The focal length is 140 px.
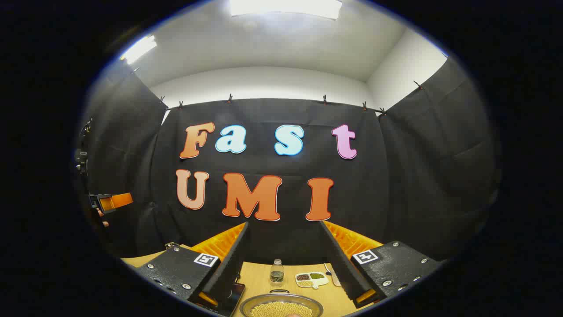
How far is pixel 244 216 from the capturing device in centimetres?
74.4

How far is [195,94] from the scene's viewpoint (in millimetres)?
1825

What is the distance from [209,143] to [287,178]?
0.56 m

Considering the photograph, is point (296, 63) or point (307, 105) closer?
point (307, 105)

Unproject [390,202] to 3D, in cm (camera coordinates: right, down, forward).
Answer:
(72.0, 30.3, 69.2)

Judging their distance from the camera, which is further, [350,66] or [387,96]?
[350,66]

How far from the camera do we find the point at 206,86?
6.304 ft

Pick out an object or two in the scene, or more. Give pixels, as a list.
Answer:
- worktop (259,275)

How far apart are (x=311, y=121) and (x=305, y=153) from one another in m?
0.27

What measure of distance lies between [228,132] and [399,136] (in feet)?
3.91

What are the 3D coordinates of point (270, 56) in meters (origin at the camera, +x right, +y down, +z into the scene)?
(-0.224, -2.345, 2.003)

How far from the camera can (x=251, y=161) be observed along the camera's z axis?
0.81m

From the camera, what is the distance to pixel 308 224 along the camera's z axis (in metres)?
0.74

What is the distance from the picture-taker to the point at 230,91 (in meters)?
2.06

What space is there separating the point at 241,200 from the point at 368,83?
3011 millimetres

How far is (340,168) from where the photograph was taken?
0.81 metres

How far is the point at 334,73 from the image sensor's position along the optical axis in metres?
2.23

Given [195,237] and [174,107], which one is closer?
[195,237]
